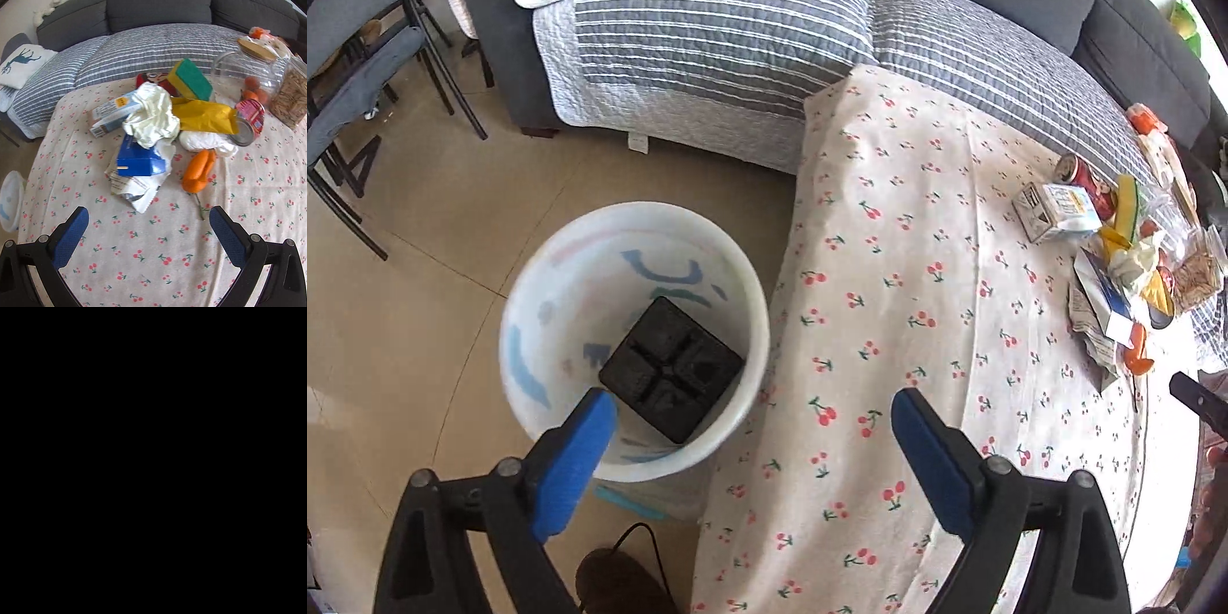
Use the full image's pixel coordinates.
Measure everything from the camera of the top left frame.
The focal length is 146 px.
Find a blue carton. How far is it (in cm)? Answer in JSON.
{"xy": [139, 163], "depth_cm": 19.0}
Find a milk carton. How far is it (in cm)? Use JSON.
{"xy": [113, 113], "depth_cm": 23.9}
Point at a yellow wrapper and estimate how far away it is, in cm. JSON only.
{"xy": [205, 115], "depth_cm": 18.8}
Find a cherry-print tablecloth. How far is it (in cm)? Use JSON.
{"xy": [148, 260], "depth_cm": 16.7}
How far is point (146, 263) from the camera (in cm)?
16.5
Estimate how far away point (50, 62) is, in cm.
51.6
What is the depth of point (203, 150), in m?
0.204
